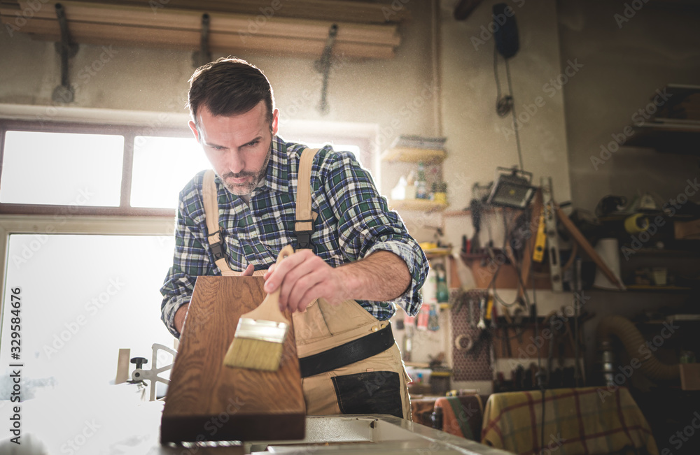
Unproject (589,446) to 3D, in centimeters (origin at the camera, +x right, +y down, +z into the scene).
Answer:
(150, 137, 296)

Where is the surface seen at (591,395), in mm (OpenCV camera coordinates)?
(1590, 1108, 3115)

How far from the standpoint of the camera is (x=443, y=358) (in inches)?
141

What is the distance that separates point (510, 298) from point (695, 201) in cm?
226

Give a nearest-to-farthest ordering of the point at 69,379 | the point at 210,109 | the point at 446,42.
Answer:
1. the point at 210,109
2. the point at 69,379
3. the point at 446,42

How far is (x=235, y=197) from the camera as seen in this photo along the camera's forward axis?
1.46 m

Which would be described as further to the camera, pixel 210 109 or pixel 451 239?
pixel 451 239

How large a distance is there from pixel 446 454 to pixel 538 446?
8.67ft

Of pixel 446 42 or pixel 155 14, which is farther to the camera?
pixel 446 42

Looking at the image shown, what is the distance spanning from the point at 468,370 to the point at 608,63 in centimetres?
319

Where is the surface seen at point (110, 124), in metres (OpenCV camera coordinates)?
(-1.92, -0.83, 3.79)

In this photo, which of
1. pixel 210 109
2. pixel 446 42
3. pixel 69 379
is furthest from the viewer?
pixel 446 42

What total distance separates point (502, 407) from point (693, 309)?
2.36 meters

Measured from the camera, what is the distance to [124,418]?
4.03ft

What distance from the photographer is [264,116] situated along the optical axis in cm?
137

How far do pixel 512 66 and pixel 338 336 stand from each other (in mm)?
3591

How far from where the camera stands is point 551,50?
4199mm

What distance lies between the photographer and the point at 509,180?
3.62 metres

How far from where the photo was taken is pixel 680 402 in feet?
10.9

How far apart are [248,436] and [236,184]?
33.3 inches

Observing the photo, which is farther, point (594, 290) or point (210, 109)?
point (594, 290)

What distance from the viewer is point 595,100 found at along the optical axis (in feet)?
14.4

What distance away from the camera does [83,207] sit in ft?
11.9
